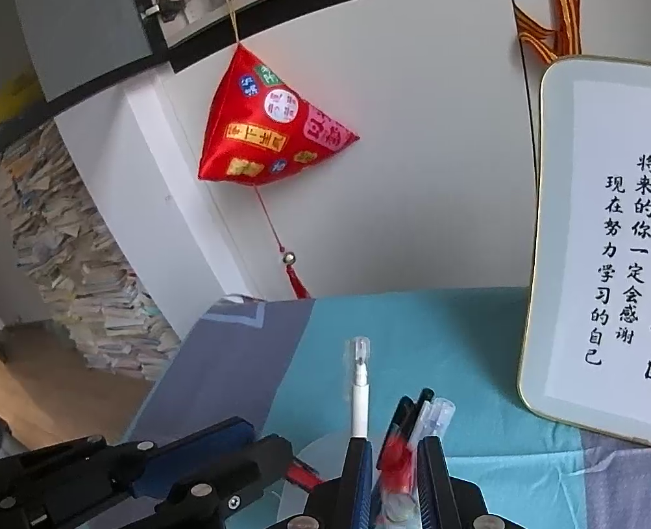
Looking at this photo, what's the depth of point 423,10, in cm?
Around 39.7 centimetres

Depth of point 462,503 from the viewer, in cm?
Around 7.4 centimetres

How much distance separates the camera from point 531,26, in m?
Around 0.354 metres

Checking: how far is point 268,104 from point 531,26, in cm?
Around 31.4 centimetres

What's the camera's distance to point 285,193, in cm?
Around 62.1 centimetres

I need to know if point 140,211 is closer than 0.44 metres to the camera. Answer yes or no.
No

